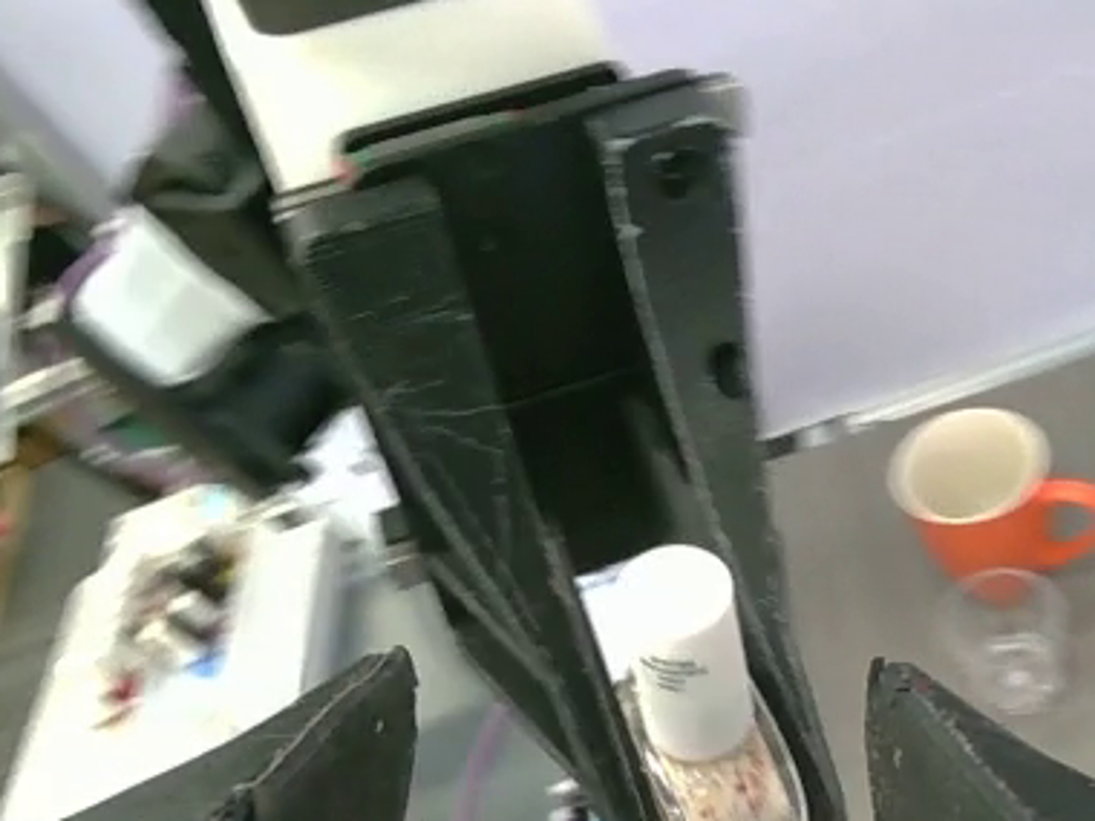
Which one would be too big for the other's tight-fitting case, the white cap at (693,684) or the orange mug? The orange mug.
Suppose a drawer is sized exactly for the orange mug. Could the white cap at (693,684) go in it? Yes.
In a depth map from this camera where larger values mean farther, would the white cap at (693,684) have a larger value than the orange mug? No.
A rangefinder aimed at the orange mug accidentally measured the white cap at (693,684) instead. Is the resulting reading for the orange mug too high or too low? Too low.
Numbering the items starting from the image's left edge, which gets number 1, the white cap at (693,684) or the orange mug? The white cap.
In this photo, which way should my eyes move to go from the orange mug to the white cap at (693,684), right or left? Left.
